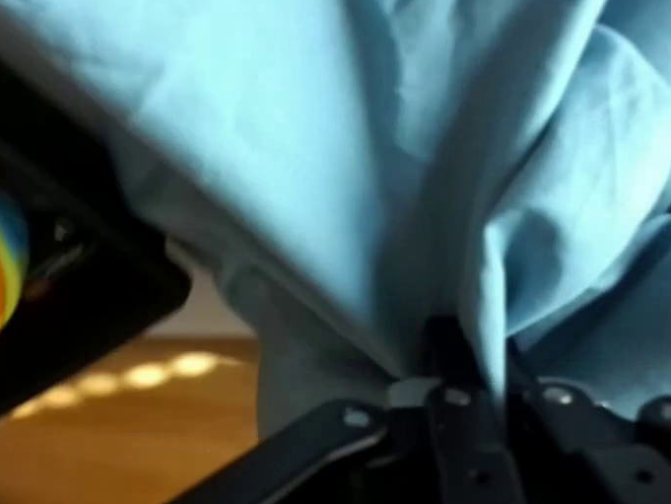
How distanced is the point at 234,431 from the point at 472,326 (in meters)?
0.22

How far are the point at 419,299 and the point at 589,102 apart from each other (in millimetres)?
54

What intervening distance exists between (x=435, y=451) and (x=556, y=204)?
5.7 cm

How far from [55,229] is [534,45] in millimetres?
164

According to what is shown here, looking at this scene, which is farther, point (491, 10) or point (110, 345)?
point (110, 345)

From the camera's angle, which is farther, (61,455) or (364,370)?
(61,455)

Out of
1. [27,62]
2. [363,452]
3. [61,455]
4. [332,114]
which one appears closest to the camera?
[363,452]

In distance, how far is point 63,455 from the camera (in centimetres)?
35.1

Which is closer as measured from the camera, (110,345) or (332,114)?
(332,114)

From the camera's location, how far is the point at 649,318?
164mm

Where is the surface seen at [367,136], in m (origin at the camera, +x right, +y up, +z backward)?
(0.007, 0.025, -0.158)

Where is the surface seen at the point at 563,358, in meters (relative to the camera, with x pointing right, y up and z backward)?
(0.054, -0.025, -0.169)

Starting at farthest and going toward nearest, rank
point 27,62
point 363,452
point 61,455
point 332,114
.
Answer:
point 61,455
point 27,62
point 332,114
point 363,452

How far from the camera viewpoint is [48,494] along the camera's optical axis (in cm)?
37.8

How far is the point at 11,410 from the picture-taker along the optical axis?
24.6 cm

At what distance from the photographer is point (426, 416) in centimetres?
12.2

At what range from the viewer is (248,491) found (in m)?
0.10

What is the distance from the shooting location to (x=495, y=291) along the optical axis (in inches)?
5.35

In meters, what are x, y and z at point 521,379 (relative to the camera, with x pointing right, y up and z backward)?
(0.035, -0.024, -0.136)

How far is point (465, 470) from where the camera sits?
0.10 metres

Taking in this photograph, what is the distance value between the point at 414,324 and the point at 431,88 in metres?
0.05

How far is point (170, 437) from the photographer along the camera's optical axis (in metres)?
0.34
